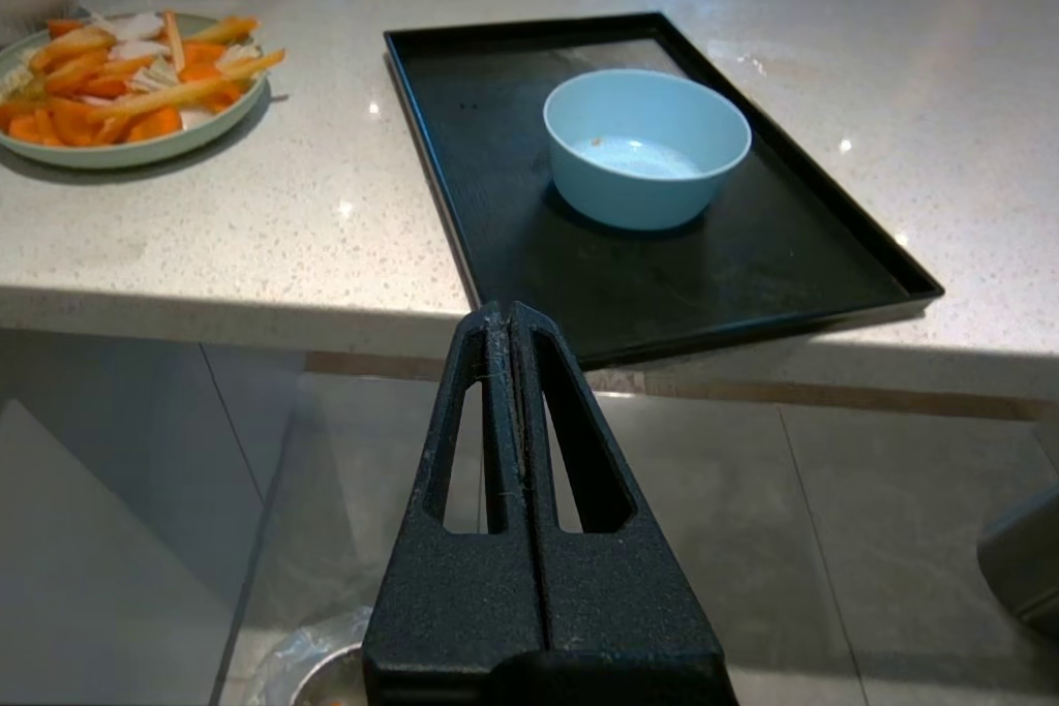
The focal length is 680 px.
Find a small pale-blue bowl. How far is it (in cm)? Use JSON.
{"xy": [646, 131], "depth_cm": 44.4}
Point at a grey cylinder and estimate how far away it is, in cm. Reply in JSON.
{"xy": [1041, 552], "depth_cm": 103.8}
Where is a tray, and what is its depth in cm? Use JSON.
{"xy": [784, 266], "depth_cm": 38.7}
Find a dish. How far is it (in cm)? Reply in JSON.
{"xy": [163, 111], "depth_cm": 43.6}
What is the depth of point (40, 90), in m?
0.440
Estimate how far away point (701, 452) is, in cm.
128.5
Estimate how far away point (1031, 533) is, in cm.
106.0
